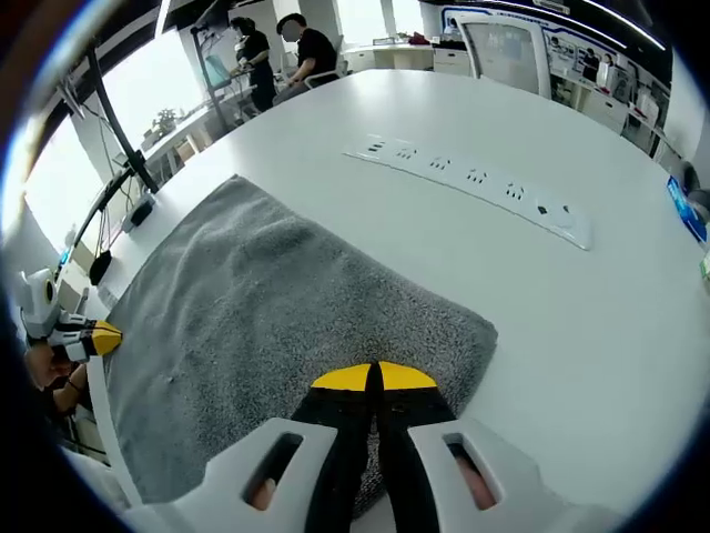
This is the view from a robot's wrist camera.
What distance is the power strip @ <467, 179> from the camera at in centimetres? 20.6 centimeters
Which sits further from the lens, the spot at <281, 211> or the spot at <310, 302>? the spot at <281, 211>
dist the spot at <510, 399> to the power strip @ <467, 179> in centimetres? 19.2 centimeters
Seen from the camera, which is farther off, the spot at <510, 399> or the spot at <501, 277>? the spot at <501, 277>
